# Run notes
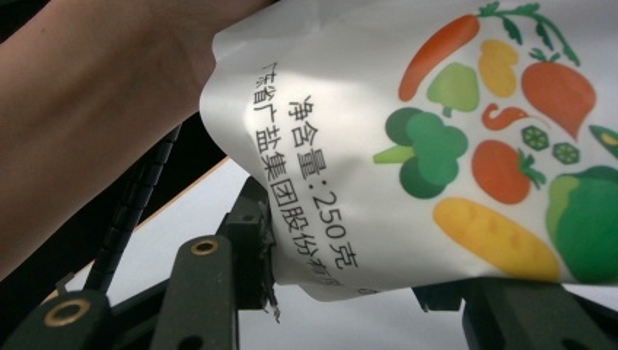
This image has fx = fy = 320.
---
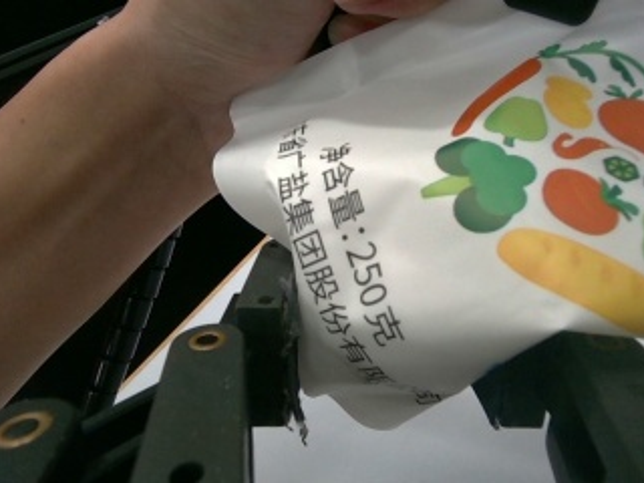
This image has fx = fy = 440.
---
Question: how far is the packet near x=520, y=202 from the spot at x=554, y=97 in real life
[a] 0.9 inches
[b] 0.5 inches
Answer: a

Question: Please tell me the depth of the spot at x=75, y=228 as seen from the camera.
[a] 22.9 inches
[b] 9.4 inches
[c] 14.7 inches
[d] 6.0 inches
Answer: d

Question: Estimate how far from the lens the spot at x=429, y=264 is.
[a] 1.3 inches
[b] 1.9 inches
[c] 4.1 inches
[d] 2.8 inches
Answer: d

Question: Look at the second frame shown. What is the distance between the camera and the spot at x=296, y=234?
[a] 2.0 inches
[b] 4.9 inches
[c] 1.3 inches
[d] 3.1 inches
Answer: d

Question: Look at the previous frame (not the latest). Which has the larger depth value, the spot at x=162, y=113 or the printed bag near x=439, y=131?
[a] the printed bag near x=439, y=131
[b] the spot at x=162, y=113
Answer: b

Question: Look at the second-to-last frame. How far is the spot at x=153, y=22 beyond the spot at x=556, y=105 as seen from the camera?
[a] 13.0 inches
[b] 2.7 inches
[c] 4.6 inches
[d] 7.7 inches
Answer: b

